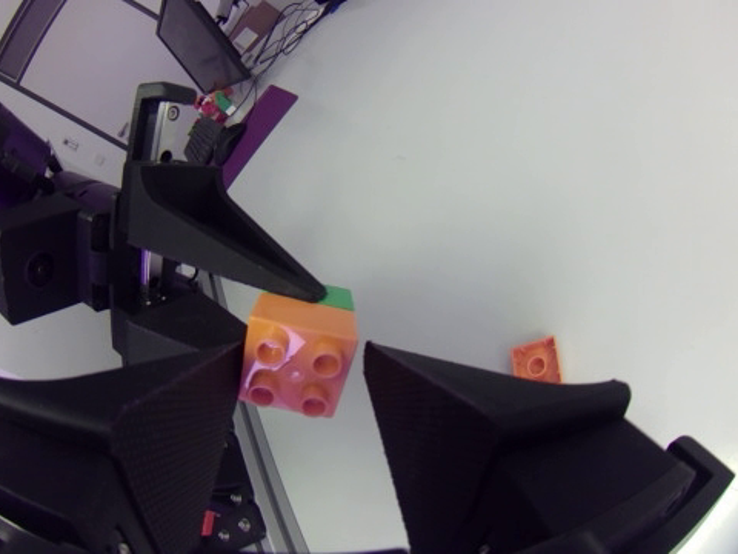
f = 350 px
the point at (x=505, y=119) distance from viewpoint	303 mm.
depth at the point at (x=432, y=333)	277 mm.
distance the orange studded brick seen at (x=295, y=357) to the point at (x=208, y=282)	485 mm.
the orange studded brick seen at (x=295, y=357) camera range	97 mm.
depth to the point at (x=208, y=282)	521 mm.
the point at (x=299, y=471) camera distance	298 mm.
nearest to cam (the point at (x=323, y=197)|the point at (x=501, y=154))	The point at (x=501, y=154).
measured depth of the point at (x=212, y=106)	1027 mm.
